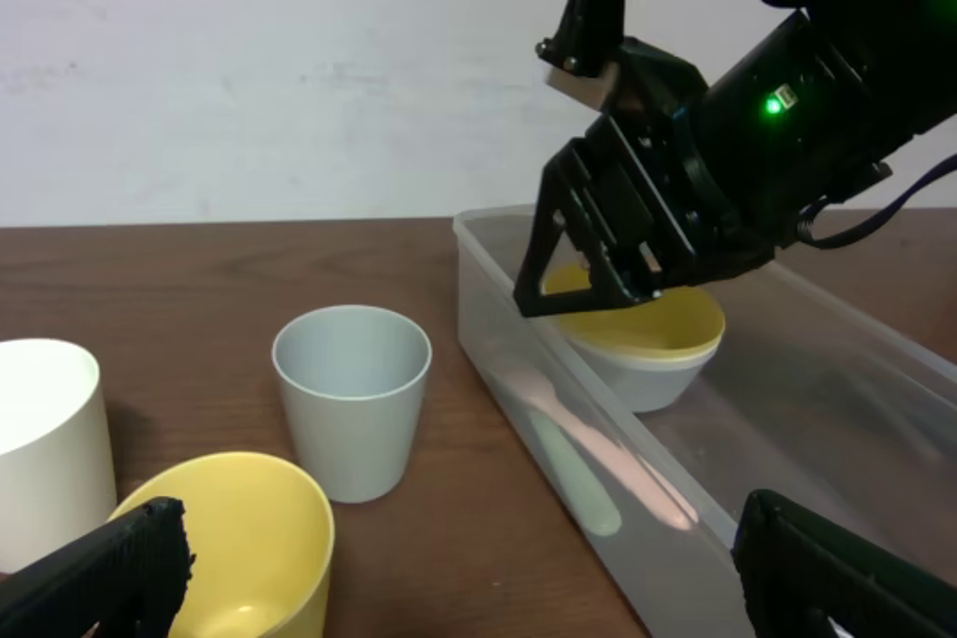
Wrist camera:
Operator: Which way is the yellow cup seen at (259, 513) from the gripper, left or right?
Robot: Left, judging by the image.
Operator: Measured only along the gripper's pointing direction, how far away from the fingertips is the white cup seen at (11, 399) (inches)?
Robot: It's 6.1 in.
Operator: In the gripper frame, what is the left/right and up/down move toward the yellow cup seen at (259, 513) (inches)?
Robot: The sideways and vertical offset from the gripper's axis to the yellow cup seen at (259, 513) is 3.0 in to the left and 3.9 in down.
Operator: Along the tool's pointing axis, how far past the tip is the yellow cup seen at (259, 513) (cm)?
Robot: The yellow cup seen at (259, 513) is 10.1 cm ahead.
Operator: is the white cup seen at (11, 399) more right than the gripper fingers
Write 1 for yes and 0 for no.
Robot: 0
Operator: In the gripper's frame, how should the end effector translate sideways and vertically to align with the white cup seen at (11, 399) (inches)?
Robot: The alignment correction needed for the white cup seen at (11, 399) in the tool frame is 8.2 in to the left and 3.2 in down.
